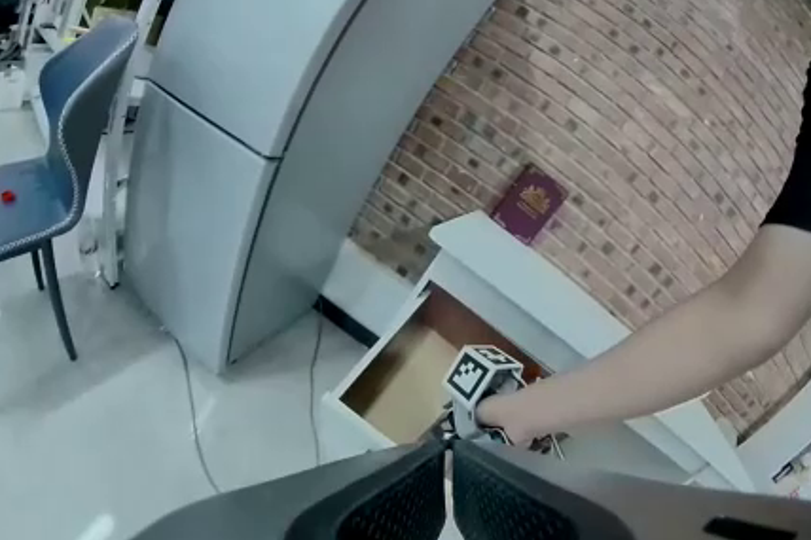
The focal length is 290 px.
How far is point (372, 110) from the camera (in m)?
0.606
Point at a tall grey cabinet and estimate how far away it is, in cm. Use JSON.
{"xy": [285, 67], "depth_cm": 34.9}
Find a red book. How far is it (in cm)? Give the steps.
Position in the image: (535, 203)
Edge pixels: (509, 187), (549, 219)
Size in the image = √((549 − 509)² + (219 − 187)²) = 51 px
Actual size ≈ 16.3 cm
Depth = focal length × actual size ÷ size in the image = 290 × 16.3 ÷ 51 = 92.7 cm
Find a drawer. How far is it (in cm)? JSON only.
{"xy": [396, 370], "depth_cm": 53.7}
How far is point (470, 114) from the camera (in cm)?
83.6
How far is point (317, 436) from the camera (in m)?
0.790
